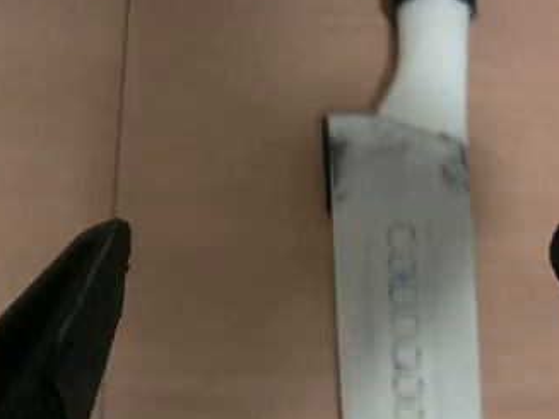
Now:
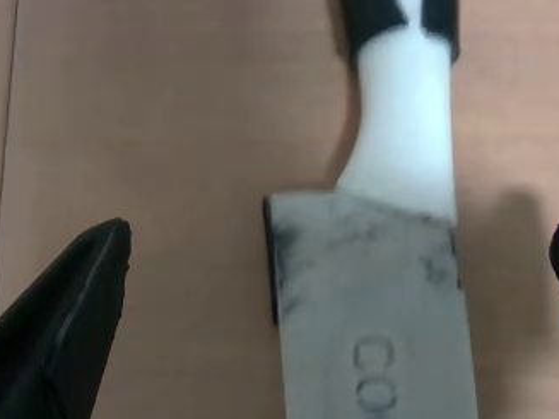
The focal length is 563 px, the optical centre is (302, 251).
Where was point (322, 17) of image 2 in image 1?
out of view
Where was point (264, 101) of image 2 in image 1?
[321, 46]
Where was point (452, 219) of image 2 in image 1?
[464, 140]
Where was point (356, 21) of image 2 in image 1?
out of view
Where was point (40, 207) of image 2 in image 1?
[151, 120]
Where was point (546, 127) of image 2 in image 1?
[541, 75]
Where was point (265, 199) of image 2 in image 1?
[324, 117]
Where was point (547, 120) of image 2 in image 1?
[543, 70]
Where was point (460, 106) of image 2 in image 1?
[475, 56]
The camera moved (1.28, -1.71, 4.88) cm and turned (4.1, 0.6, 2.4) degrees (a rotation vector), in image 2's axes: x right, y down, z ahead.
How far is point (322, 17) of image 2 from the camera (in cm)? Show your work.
In image 1: out of view, so can't triangulate
Estimated depth ≈ 16.6 cm
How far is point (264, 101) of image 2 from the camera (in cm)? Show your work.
In image 1: (321, 46)
Lens distortion: small
With the camera's turn undone = (321, 46) rotated by (-4.1, -0.6, -2.4) degrees = (307, 90)
Disparity in x = 307 - 264 = 43 px
Pixels from centre = 307 - 302 = 5 px
Depth = (focal length · move right - pixels from centre · move ahead) / disparity = (563 · 1.28 - 5 · 4.88) / 43 = (720.64 - 24.4) / 43 = 696.24 / 43 = 16.2 cm
